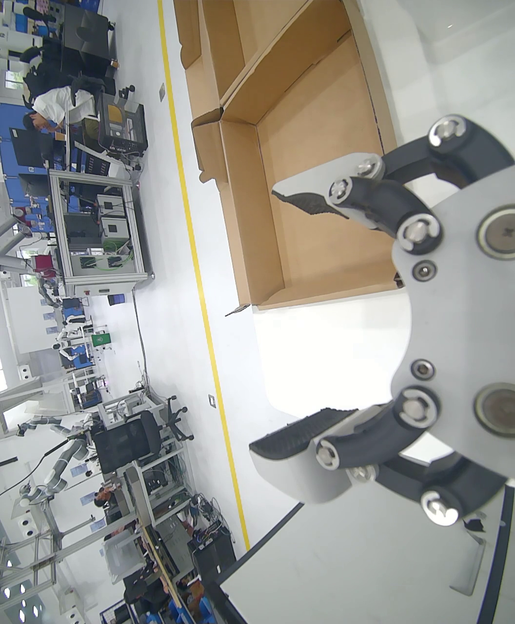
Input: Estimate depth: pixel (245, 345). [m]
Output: 1.77
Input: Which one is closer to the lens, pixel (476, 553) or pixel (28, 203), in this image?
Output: pixel (476, 553)
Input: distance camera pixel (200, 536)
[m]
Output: 2.75
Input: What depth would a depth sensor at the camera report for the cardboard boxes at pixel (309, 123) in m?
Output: 0.31
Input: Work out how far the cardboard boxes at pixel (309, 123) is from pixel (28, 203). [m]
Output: 4.02
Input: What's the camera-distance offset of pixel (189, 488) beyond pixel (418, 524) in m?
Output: 2.97
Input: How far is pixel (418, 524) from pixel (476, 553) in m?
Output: 0.12
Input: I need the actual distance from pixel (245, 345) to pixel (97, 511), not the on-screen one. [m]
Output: 4.89
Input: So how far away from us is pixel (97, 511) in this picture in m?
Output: 3.96
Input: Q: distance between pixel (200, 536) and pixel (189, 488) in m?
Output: 0.74
